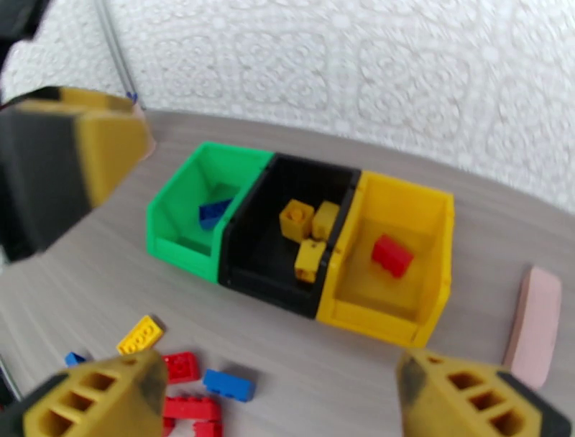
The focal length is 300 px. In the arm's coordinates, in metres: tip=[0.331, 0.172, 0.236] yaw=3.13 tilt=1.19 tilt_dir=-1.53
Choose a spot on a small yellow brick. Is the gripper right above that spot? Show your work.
Small yellow brick: pixel (312, 249)
Spot straight below the gripper: (318, 411)
Error right in the image: about 0.003 m
Error up in the image: about 0.181 m
Image right, in the arm's axes = (cos(yaw), sin(yaw)) = (cos(3.13), sin(3.13)) = (-1.000, 0.012)
Image up, in the arm's axes = (-sin(yaw), cos(yaw)) = (-0.012, -1.000)
Move = error right * image right + error up * image up = 0.003 * (-1.000, 0.012) + 0.181 * (-0.012, -1.000) = (-0.005, -0.181) m
Goal = tip + move = (0.331, 0.172) + (-0.005, -0.181) = (0.326, -0.009) m
Distance to move = sqrt((-0.005)^2 + (-0.181)^2) = 0.181 m
Lined up (within 0.02 m)? 0.181 >= 0.02, so no
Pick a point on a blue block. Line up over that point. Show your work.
Blue block: pixel (218, 383)
Spot straight below the gripper: (318, 411)
Error right in the image: about -0.097 m
Error up in the image: about 0.027 m
Image right, in the arm's axes = (cos(yaw), sin(yaw)) = (cos(3.13), sin(3.13)) = (-1.000, 0.012)
Image up, in the arm's axes = (-sin(yaw), cos(yaw)) = (-0.012, -1.000)
Move = error right * image right + error up * image up = -0.097 * (-1.000, 0.012) + 0.027 * (-0.012, -1.000) = (0.097, -0.028) m
Goal = tip + move = (0.331, 0.172) + (0.097, -0.028) = (0.428, 0.144) m
Distance to move = sqrt(0.097^2 + (-0.028)^2) = 0.101 m
Lined up to begin with (within 0.02 m)? 0.101 >= 0.02, so no
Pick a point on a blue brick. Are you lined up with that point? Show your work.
Blue brick: pixel (72, 359)
Spot straight below the gripper: (318, 411)
Error right in the image: about -0.309 m
Error up in the image: about 0.025 m
Image right, in the arm's axes = (cos(yaw), sin(yaw)) = (cos(3.13), sin(3.13)) = (-1.000, 0.012)
Image up, in the arm's axes = (-sin(yaw), cos(yaw)) = (-0.012, -1.000)
Move = error right * image right + error up * image up = -0.309 * (-1.000, 0.012) + 0.025 * (-0.012, -1.000) = (0.309, -0.029) m
Goal = tip + move = (0.331, 0.172) + (0.309, -0.029) = (0.640, 0.143) m
Distance to move = sqrt(0.309^2 + (-0.029)^2) = 0.310 m
Lined up (within 0.02 m)? 0.310 >= 0.02, so no
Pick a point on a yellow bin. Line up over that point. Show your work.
Yellow bin: pixel (362, 281)
Spot straight below the gripper: (318, 411)
Error right in the image: about 0.059 m
Error up in the image: about 0.151 m
Image right, in the arm's axes = (cos(yaw), sin(yaw)) = (cos(3.13), sin(3.13)) = (-1.000, 0.012)
Image up, in the arm's axes = (-sin(yaw), cos(yaw)) = (-0.012, -1.000)
Move = error right * image right + error up * image up = 0.059 * (-1.000, 0.012) + 0.151 * (-0.012, -1.000) = (-0.061, -0.150) m
Goal = tip + move = (0.331, 0.172) + (-0.061, -0.150) = (0.270, 0.022) m
Distance to move = sqrt((-0.061)^2 + (-0.150)^2) = 0.162 m
Lined up to begin with (within 0.02 m)? 0.162 >= 0.02, so no
